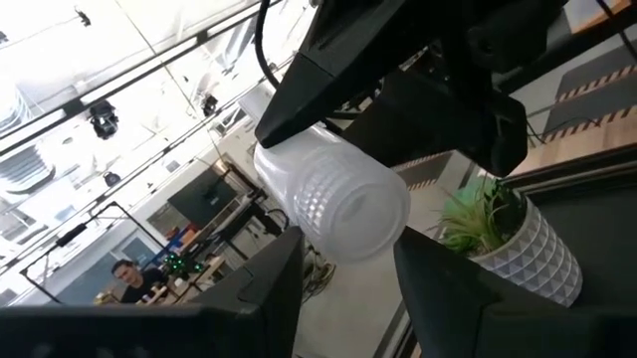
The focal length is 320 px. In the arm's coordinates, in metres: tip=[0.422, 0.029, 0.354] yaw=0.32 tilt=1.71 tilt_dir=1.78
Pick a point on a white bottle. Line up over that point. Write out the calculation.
White bottle: at (341, 194)
Where the gripper would land: (351, 238)
Error right in the picture: about 0.007 m, after correcting for the viewing angle (in raw pixels, the point is left of the landing spot)
Error up in the picture: about -0.016 m, after correcting for the viewing angle (in raw pixels, the point is above the landing spot)
Picture right, in the arm's axes = (cos(yaw), sin(yaw)) = (cos(0.32), sin(0.32)) = (0.949, 0.315)
Picture up, in the arm's axes = (-sin(yaw), cos(yaw)) = (-0.315, 0.949)
Move = error right * picture right + error up * picture up = 0.007 * (0.949, 0.315) + (-0.016) * (-0.315, 0.949) = (0.012, -0.013) m
New position = tip + move = (0.422, 0.029) + (0.012, -0.013) = (0.434, 0.016) m
Distance to move = sqrt(0.012^2 + (-0.013)^2) = 0.018 m
Already lined up (within 0.02 m)? 0.018 < 0.02, so yes
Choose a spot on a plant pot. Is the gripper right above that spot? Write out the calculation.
Plant pot: at (533, 262)
Where the gripper would land: (351, 238)
Error right in the picture: about 0.118 m
Error up in the picture: about 0.249 m, after correcting for the viewing angle (in raw pixels, the point is below the landing spot)
Picture right, in the arm's axes = (cos(yaw), sin(yaw)) = (cos(0.32), sin(0.32)) = (0.949, 0.315)
Picture up, in the arm's axes = (-sin(yaw), cos(yaw)) = (-0.315, 0.949)
Move = error right * picture right + error up * picture up = 0.118 * (0.949, 0.315) + 0.249 * (-0.315, 0.949) = (0.034, 0.273) m
New position = tip + move = (0.422, 0.029) + (0.034, 0.273) = (0.456, 0.302) m
Distance to move = sqrt(0.034^2 + 0.273^2) = 0.275 m
Lined up (within 0.02 m)? 0.275 >= 0.02, so no
